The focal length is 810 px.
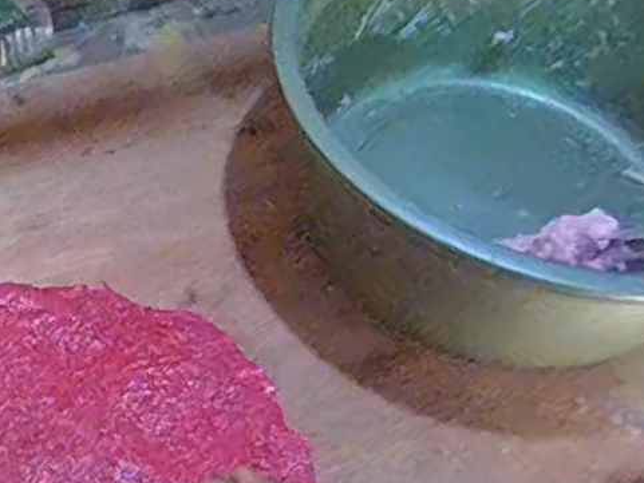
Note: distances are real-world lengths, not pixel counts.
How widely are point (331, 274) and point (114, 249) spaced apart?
0.596 feet

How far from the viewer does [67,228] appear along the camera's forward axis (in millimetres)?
674

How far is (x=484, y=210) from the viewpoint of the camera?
78.4 centimetres

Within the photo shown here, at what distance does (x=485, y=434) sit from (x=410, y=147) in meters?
0.286

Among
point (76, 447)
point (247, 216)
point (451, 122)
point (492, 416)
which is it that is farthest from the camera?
point (451, 122)

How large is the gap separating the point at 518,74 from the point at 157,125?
0.358 metres

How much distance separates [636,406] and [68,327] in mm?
438

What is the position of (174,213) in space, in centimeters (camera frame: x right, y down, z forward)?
(-13.1, -2.5, 71.1)

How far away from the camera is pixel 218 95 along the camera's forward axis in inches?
31.64

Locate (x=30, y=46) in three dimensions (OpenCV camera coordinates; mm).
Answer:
(-325, -219, 882)

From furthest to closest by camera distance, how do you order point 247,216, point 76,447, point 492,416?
point 247,216
point 492,416
point 76,447

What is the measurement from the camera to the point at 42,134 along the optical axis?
0.730 meters

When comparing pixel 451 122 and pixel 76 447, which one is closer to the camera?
pixel 76 447

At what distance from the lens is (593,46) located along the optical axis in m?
0.839

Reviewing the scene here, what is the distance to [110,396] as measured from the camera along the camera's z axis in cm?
57.5

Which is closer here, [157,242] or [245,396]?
[245,396]

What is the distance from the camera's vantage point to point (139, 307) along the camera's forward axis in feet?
2.059

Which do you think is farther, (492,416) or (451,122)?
(451,122)

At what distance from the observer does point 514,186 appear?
0.799 meters

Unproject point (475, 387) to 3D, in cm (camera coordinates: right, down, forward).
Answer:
(11.3, 11.4, 65.4)

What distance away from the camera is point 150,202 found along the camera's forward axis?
71.2cm

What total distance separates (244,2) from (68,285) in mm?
555

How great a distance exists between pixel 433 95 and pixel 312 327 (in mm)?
304
